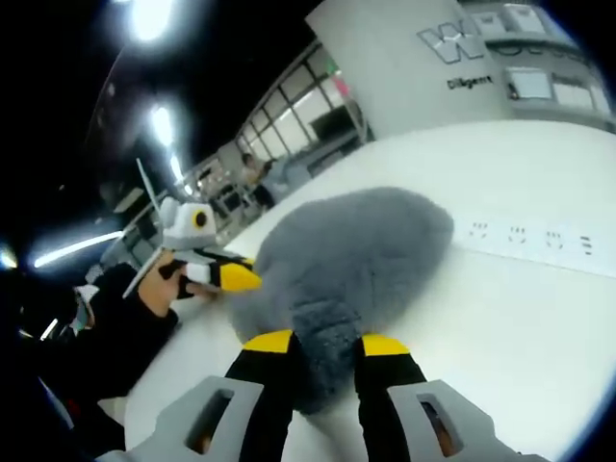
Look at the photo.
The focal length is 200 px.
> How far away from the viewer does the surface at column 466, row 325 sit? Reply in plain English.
From where the picture was taken, the surface at column 466, row 325 is about 0.102 meters away.
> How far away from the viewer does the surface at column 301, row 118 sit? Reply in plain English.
From where the picture was taken, the surface at column 301, row 118 is about 3.791 meters away.
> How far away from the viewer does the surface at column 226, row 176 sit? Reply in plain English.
From where the picture was taken, the surface at column 226, row 176 is about 4.976 meters away.
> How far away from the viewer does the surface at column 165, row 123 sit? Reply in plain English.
From where the picture was taken, the surface at column 165, row 123 is about 2.630 meters away.
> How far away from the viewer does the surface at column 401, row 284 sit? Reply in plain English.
From where the picture was taken, the surface at column 401, row 284 is about 0.128 meters away.
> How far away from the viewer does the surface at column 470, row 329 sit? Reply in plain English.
From where the picture was taken, the surface at column 470, row 329 is about 0.098 meters away.
